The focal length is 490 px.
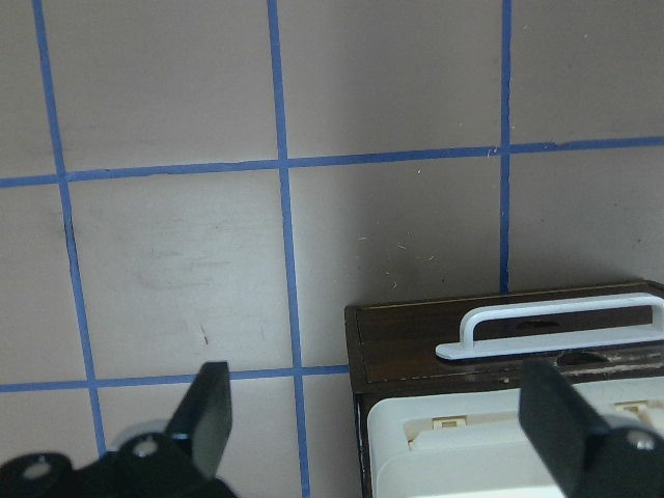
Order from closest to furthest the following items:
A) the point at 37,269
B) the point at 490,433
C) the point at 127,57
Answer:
the point at 490,433 < the point at 127,57 < the point at 37,269

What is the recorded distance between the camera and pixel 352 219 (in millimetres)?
532

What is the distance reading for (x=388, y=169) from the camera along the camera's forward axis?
1.721ft

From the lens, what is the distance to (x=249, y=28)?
498mm

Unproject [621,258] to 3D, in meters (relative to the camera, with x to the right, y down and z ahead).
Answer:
(0.317, 0.013, 0.545)

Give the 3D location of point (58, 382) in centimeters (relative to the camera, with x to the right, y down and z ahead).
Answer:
(-32.6, 15.6, 55.9)

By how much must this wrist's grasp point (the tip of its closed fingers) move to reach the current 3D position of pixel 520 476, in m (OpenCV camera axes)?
(0.084, 0.083, 0.097)

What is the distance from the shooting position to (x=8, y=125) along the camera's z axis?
51.1cm

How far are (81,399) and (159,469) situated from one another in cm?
55.8

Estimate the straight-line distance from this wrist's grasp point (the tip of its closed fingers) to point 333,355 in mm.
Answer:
408

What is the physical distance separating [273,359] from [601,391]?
0.34 m

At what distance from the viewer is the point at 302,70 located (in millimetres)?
506

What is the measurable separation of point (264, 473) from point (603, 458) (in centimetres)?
55.7

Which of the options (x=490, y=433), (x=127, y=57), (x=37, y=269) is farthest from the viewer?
(x=37, y=269)

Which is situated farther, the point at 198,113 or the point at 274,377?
the point at 274,377

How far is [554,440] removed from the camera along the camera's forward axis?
120 mm

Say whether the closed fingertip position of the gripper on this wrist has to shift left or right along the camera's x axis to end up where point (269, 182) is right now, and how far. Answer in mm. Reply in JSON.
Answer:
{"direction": "left", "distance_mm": 88}

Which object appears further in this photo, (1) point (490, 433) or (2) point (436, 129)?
(2) point (436, 129)

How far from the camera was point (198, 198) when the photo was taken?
0.53m

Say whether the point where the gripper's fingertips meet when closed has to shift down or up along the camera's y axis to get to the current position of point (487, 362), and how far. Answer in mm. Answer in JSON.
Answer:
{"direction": "down", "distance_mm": 57}

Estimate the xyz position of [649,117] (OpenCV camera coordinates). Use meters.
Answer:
(0.333, -0.139, 0.520)

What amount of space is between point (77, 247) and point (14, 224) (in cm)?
7.2

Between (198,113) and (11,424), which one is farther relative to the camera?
(11,424)

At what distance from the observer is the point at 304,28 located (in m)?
0.50

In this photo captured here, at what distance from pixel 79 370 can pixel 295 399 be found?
9.85 inches

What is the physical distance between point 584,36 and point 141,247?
1.717ft

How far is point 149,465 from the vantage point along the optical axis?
0.305ft
